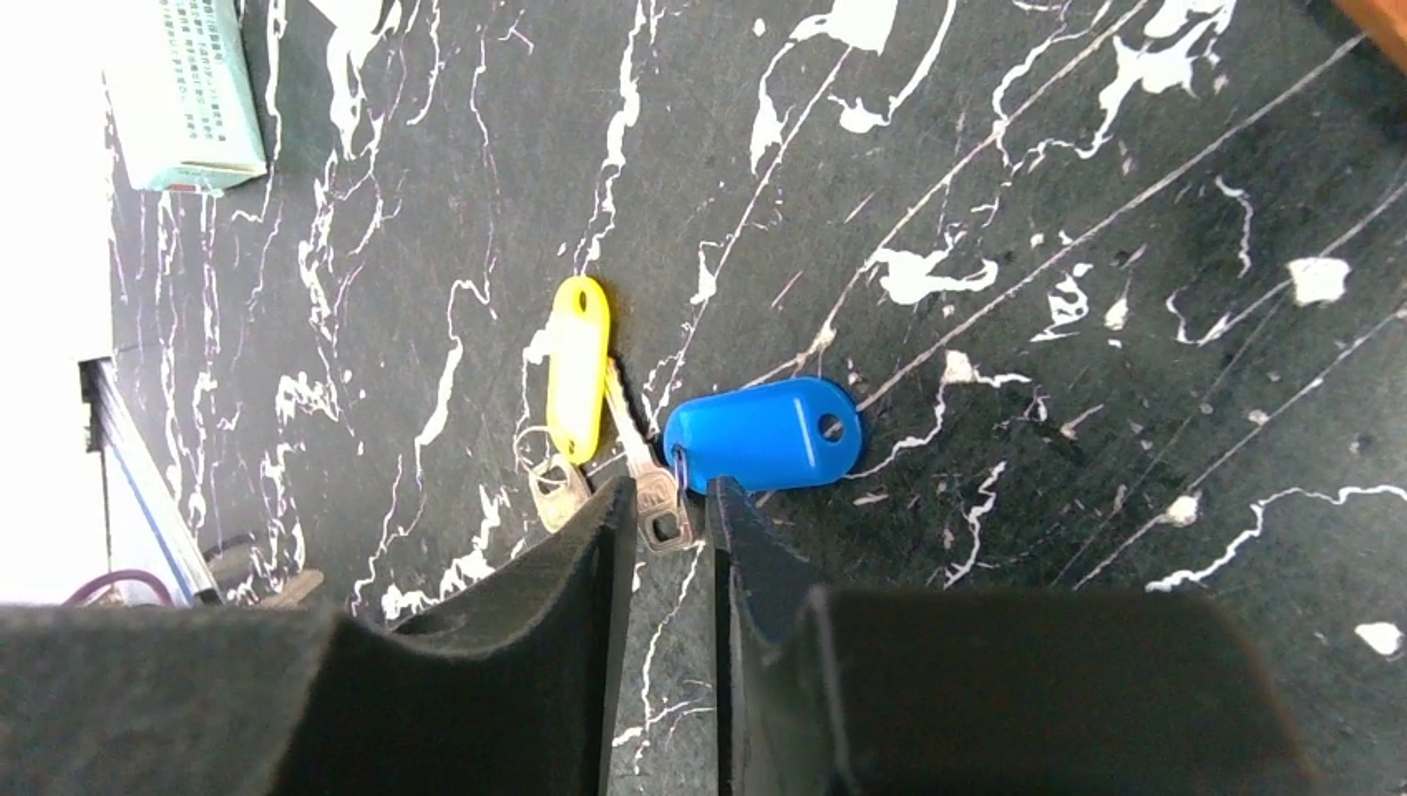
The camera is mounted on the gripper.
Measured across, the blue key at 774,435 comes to 2.1 centimetres.
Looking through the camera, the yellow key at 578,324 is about 18.0 centimetres away.
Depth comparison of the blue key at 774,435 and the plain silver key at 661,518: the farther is the plain silver key.
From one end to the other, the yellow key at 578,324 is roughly 4.9 centimetres.
